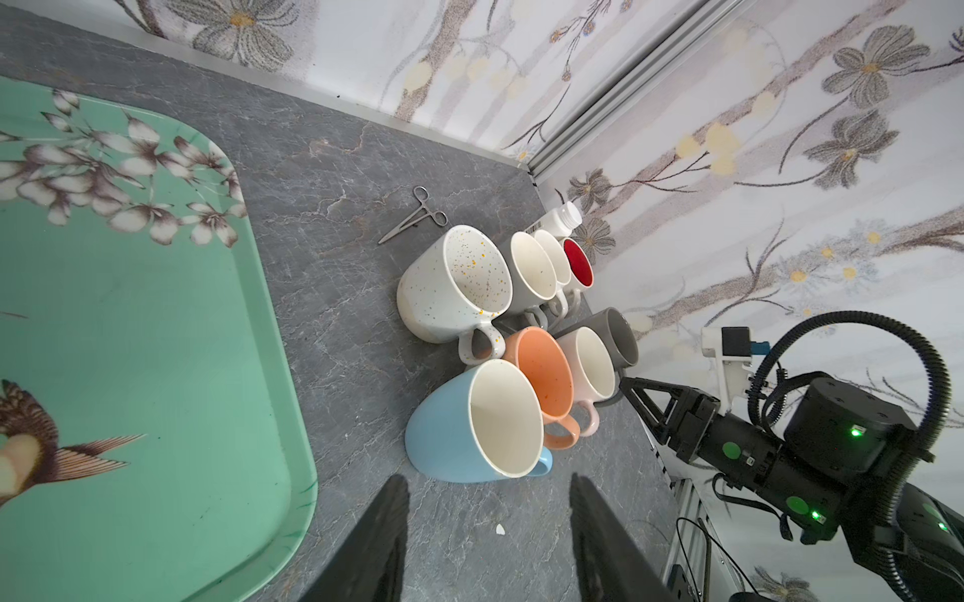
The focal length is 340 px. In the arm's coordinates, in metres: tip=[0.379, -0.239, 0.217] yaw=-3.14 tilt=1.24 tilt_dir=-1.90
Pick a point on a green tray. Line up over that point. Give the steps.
Green tray: at (142, 347)
Where the gripper would land: (268, 537)
Offset right in the picture ≈ -0.101 m
Offset up in the picture ≈ 0.085 m
Picture right, in the arm's axes = (cos(yaw), sin(yaw)) = (cos(-3.14), sin(-3.14)) = (-1.000, -0.002)
Picture up, in the arm's axes = (-sin(yaw), cos(yaw)) = (0.002, -1.000)
Move = offset right · picture right + offset up · picture up = -0.101 · (-1.000, -0.002) + 0.085 · (0.002, -1.000) = (0.101, -0.085) m
Target = tip + move = (0.379, -0.239) + (0.101, -0.085) = (0.480, -0.324) m
Length of the move = √(0.101² + (-0.085)²) = 0.132 m
Already lined up (within 0.02 m)? 0.132 ≥ 0.02, so no
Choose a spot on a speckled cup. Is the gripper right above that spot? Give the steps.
Speckled cup: at (463, 310)
Where the gripper would land: (268, 537)
Offset right in the picture ≈ 0.078 m
Offset up in the picture ≈ 0.155 m
Picture right, in the arm's axes = (cos(yaw), sin(yaw)) = (cos(-3.14), sin(-3.14)) = (-1.000, -0.002)
Picture up, in the arm's axes = (-sin(yaw), cos(yaw)) = (0.002, -1.000)
Move = offset right · picture right + offset up · picture up = 0.078 · (-1.000, -0.002) + 0.155 · (0.002, -1.000) = (-0.078, -0.155) m
Target = tip + move = (0.379, -0.239) + (-0.078, -0.155) = (0.301, -0.394) m
Length of the move = √((-0.078)² + (-0.155)²) = 0.174 m
Lined up (within 0.02 m)? 0.174 ≥ 0.02, so no
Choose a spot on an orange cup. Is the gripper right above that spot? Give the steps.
Orange cup: at (533, 349)
Where the gripper would land: (268, 537)
Offset right in the picture ≈ 0.180 m
Offset up in the picture ≈ 0.158 m
Picture right, in the arm's axes = (cos(yaw), sin(yaw)) = (cos(-3.14), sin(-3.14)) = (-1.000, -0.002)
Picture up, in the arm's axes = (-sin(yaw), cos(yaw)) = (0.002, -1.000)
Move = offset right · picture right + offset up · picture up = 0.180 · (-1.000, -0.002) + 0.158 · (0.002, -1.000) = (-0.180, -0.158) m
Target = tip + move = (0.379, -0.239) + (-0.180, -0.158) = (0.199, -0.397) m
Length of the move = √((-0.180)² + (-0.158)²) = 0.240 m
Lined up (within 0.02 m)? 0.240 ≥ 0.02, so no
